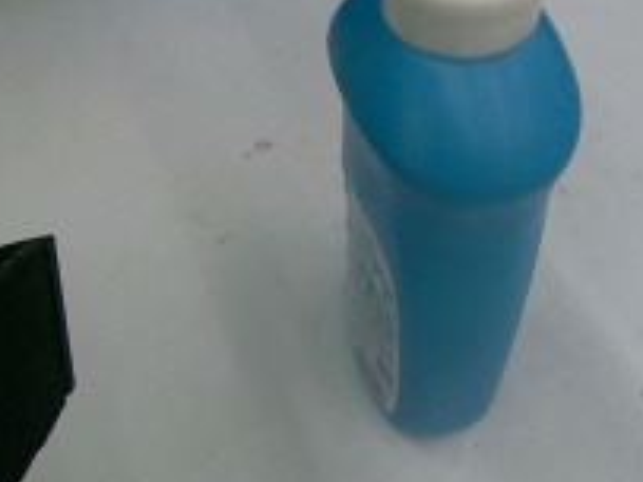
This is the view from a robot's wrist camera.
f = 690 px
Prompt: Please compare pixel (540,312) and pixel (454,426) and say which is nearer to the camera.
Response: pixel (454,426)

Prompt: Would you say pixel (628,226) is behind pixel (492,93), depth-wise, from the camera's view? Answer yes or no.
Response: Yes

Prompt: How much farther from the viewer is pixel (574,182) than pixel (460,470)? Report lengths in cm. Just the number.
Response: 7.3

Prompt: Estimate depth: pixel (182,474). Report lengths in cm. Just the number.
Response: 26.7

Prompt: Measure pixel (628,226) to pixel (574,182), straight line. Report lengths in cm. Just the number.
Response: 3.3

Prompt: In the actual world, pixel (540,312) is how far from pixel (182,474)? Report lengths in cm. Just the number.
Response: 16.1

